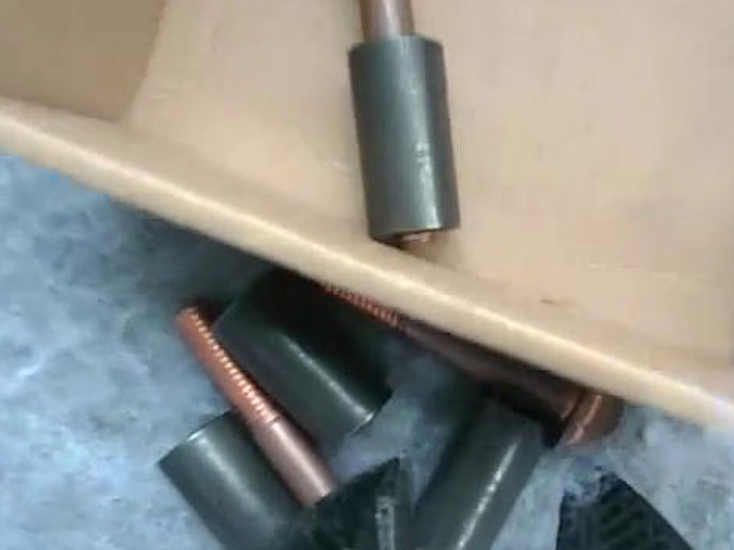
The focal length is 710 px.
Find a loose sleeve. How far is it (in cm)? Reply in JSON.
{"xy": [498, 440], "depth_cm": 14.1}
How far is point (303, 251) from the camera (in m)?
0.098
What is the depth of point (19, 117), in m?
0.101
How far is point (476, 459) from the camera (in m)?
0.141
